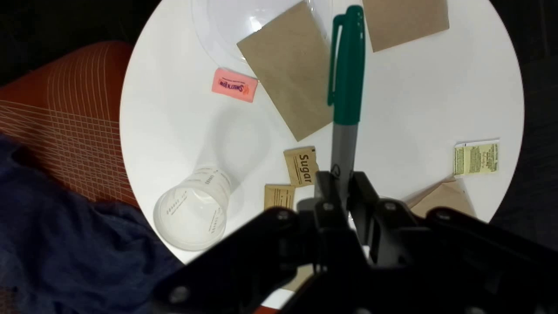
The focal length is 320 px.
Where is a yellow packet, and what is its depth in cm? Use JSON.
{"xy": [476, 158], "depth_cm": 47.9}
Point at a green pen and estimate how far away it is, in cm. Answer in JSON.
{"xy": [350, 65], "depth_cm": 13.9}
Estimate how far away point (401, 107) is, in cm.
45.9
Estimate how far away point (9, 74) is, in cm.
116.6
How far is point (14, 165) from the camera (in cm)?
75.1
